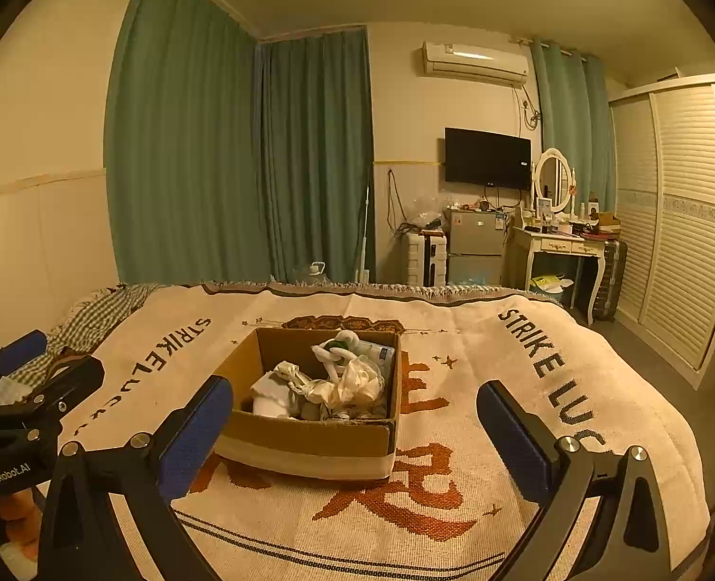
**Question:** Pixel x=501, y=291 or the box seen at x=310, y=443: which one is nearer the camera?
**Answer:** The box seen at x=310, y=443.

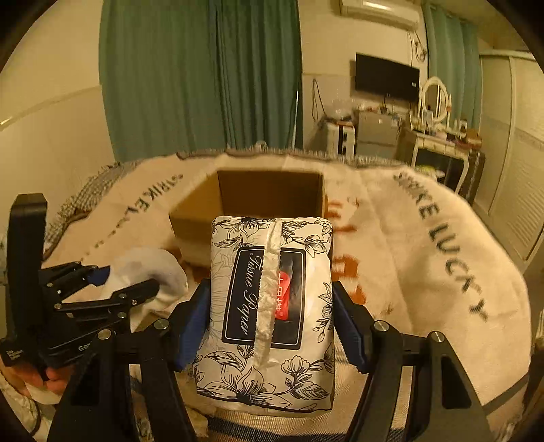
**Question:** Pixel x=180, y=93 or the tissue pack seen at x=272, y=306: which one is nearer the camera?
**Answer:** The tissue pack seen at x=272, y=306.

